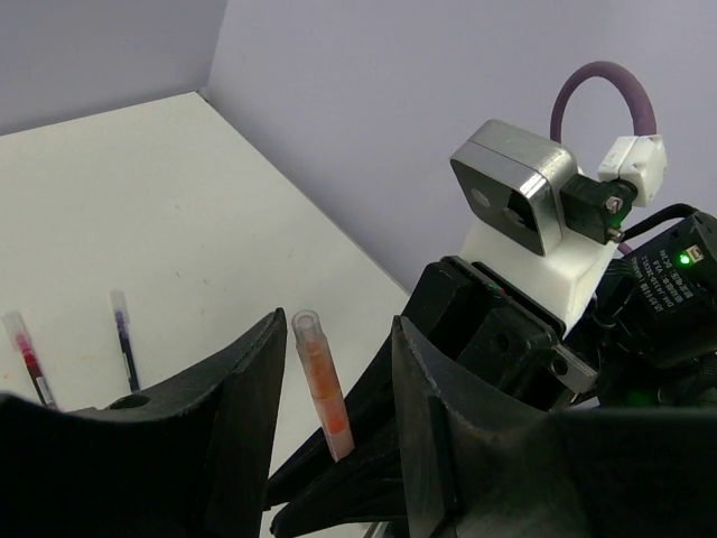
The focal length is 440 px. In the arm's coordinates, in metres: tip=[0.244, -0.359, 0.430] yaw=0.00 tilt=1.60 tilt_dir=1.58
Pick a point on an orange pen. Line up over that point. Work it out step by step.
Orange pen: at (312, 344)
Going straight down, the gripper lands at: (157, 533)
Offset right in the image ≈ -0.011 m (measured in the arm's xy plane; from this camera angle, the point appears right of the landing spot)
Offset up in the image ≈ -0.014 m (measured in the arm's xy plane; from this camera angle, the point appears above the landing spot)
Image right, in the arm's axes = (cos(yaw), sin(yaw)) = (cos(0.00), sin(0.00)) = (1.000, 0.000)
Image up, in the arm's axes = (-sin(yaw), cos(yaw)) = (0.000, 1.000)
Move = offset right × image right + offset up × image up = -0.011 × (1.000, 0.000) + (-0.014) × (0.000, 1.000) = (-0.011, -0.014) m
Goal = tip + move = (0.244, -0.359) + (-0.011, -0.014) = (0.233, -0.373) m
Distance to move = √((-0.011)² + (-0.014)²) = 0.018 m
Lined up to begin with (within 0.02 m)? 0.018 < 0.02, so yes
